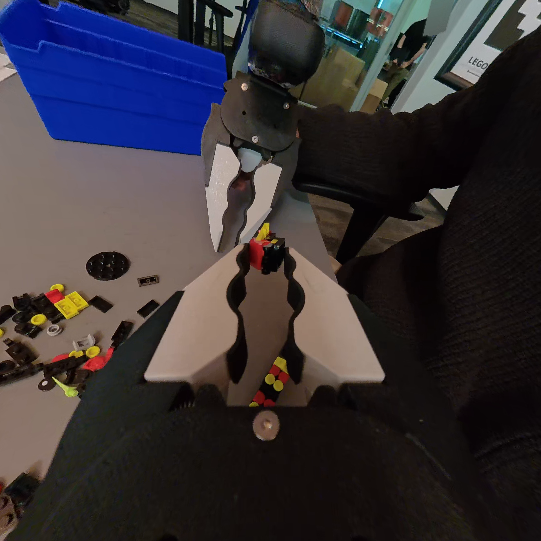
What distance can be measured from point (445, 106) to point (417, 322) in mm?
284

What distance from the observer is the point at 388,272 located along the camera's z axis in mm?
261

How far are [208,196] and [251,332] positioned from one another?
0.135 meters

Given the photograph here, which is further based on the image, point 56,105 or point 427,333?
point 56,105

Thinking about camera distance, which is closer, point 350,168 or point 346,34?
point 350,168

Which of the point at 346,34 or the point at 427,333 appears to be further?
the point at 346,34

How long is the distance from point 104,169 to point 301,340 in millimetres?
341

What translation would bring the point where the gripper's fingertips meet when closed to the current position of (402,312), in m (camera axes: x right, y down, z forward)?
(0.129, 0.056, 0.068)

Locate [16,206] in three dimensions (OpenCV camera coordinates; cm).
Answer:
(-24.4, -6.1, 21.8)

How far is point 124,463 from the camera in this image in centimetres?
4.4

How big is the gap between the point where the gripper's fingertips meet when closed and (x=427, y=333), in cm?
15.8

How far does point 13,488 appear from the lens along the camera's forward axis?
11.4cm

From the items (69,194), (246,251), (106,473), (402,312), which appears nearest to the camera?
(106,473)

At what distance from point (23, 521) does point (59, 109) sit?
1.270 feet

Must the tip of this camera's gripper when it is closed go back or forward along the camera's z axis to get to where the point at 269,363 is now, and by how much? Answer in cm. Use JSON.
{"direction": "forward", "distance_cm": 4.7}

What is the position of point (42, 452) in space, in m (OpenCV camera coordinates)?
(-0.129, 0.103, 0.128)

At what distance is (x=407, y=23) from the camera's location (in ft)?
10.057

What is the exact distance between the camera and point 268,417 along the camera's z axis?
0.052m

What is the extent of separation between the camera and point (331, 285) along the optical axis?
10.0 centimetres

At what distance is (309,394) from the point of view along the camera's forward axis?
183 mm

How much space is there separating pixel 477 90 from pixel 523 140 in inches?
5.10

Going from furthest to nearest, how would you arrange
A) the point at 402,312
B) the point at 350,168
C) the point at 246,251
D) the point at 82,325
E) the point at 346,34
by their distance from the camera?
the point at 346,34 → the point at 350,168 → the point at 402,312 → the point at 82,325 → the point at 246,251

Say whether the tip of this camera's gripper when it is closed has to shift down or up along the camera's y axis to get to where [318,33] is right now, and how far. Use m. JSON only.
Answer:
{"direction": "up", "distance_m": 0.121}

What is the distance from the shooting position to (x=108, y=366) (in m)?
0.066

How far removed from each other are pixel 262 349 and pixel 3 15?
419 millimetres

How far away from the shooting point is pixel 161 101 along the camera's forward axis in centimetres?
29.5

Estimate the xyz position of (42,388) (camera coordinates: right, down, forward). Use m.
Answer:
(-0.142, 0.073, 0.141)
